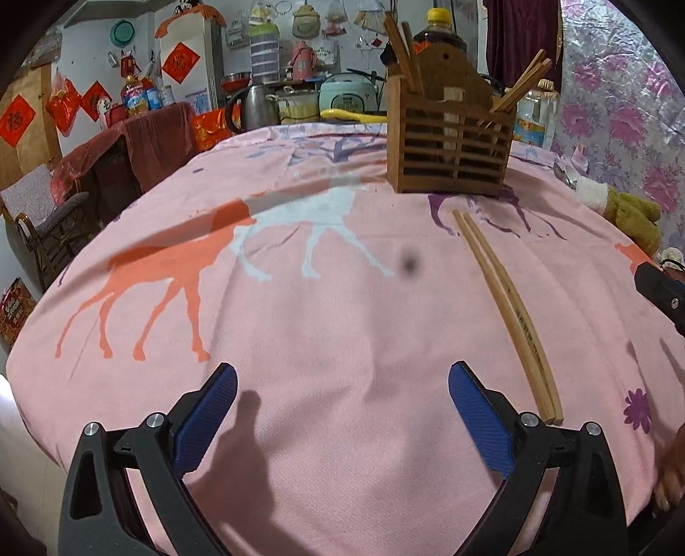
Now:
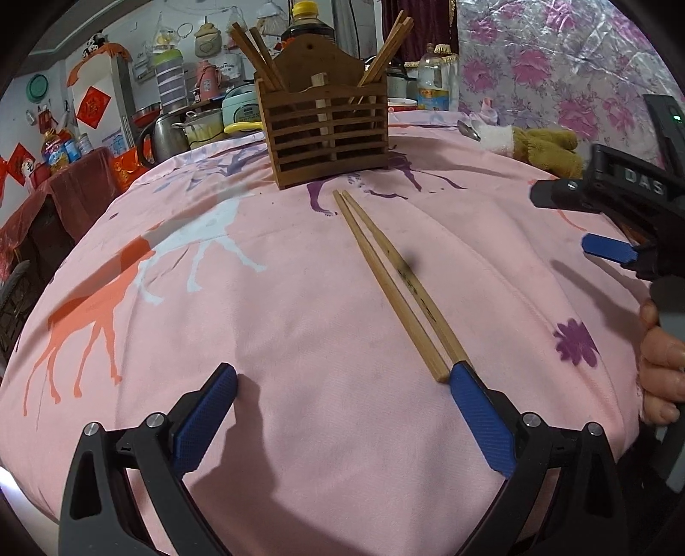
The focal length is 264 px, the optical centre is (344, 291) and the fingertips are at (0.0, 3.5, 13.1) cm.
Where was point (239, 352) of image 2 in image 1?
[378, 361]
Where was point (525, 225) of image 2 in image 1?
[613, 291]
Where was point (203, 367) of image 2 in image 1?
[324, 370]
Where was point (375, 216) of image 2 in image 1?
[495, 249]
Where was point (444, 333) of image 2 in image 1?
[547, 381]
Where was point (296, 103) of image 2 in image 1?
[429, 111]
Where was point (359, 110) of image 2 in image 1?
[483, 135]
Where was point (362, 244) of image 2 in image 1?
[489, 276]
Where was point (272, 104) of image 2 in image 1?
[410, 105]
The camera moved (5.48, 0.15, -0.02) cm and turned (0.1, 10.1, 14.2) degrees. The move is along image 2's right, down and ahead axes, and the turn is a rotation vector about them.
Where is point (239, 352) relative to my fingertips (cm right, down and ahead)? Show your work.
Same point in image 1: (378, 361)
Lens distortion: too large to triangulate
Estimated depth ≈ 12.9 cm
Right of the camera ≈ -5.5 cm
Down from the camera ≈ 3.2 cm
Offset = (right, down, depth) - fingertips = (-5.5, 3.2, 12.9) - (0.0, 3.5, 13.1) = (-5.5, -0.3, -0.2) cm
If I closed now, would that point be between the fingertips? no
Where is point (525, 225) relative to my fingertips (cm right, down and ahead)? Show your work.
Same point in image 1: (613, 291)
Lens distortion: too large to triangulate
Estimated depth ≈ 19.6 cm
Right of the camera ≈ 16.7 cm
Down from the camera ≈ -6.1 cm
Offset = (right, down, depth) - fingertips = (16.7, -6.1, 19.6) - (0.0, 3.5, 13.1) = (16.7, -9.6, 6.5) cm
If I closed now, would that point be between the fingertips? no
